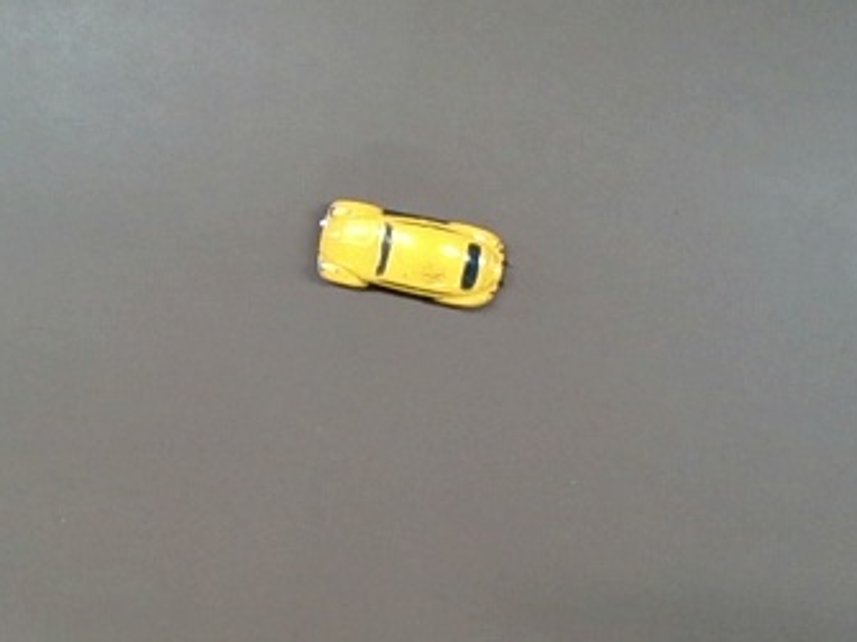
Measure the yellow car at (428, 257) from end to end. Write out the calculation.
Real size ≈ 10.7 cm
Opposite edges: (320, 237), (503, 272)
Apparent size = √((503 - 320)² + (272 - 237)²) = 186 px
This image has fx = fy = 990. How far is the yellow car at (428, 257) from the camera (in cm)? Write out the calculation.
Distance = focal length · real size / apparent size = 990 · 10.7 / 186 = 57.0 cm
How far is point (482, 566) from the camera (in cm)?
61.4
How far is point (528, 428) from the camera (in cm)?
60.1
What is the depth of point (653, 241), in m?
0.58
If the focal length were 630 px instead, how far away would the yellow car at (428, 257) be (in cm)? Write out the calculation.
Distance = focal length · real size / apparent size = 630 · 10.7 / 186 = 36.2 cm
